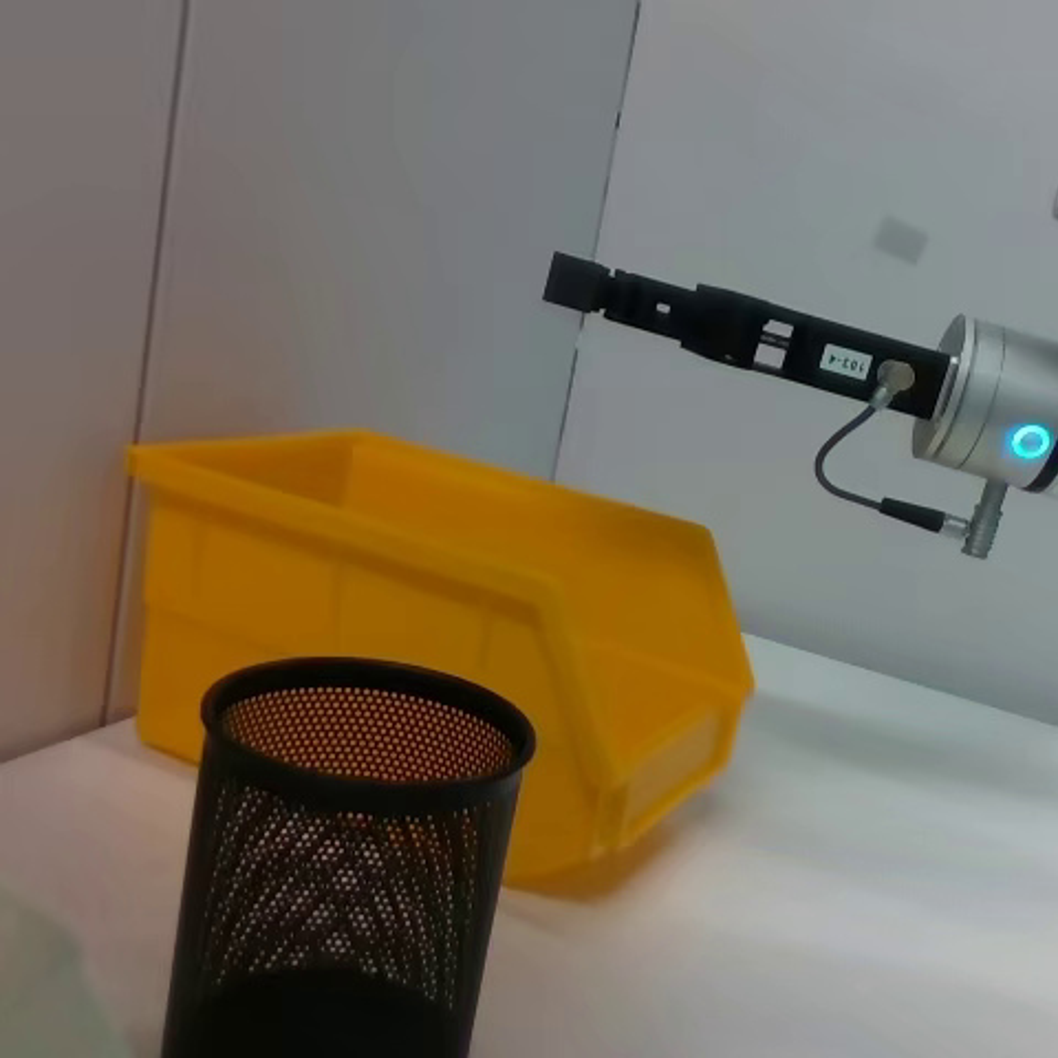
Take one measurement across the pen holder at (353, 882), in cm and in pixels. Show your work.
Physical size ≈ 7.7 cm
Edge pixels: (189, 849), (502, 885)
Size in the image = √((502 - 189)² + (885 - 849)²) = 315 px
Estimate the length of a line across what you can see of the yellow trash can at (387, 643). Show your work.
Physical size ≈ 24.3 cm
Edge pixels: (143, 575), (735, 741)
Size in the image = √((735 - 143)² + (741 - 575)²) = 615 px
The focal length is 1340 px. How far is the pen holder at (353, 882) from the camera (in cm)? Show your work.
Depth = focal length × physical size / size in the image = 1340 × 7.7 / 315 = 32.8 cm
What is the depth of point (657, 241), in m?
0.881
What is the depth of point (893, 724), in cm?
75.4
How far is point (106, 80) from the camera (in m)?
0.475
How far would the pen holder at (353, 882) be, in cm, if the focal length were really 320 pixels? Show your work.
Depth = focal length × physical size / size in the image = 320 × 7.7 / 315 = 7.8 cm
